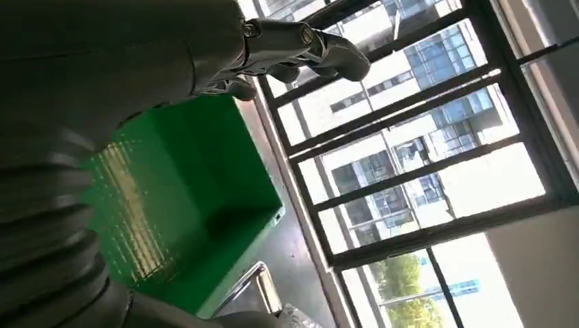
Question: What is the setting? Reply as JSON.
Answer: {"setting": "indoors, beside a large window"}

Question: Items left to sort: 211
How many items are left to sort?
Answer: 211 items

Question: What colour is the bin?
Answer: Green

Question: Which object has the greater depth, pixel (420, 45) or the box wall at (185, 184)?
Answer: pixel (420, 45)

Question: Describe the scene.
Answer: A dark robotic hand reaches over an open, empty-looking container on a grey surface beside a large window. The view is tilted, and buildings and some trees can be seen outside in bright daylight. A shiny metal handle-like piece and some clear material are near the bottom.

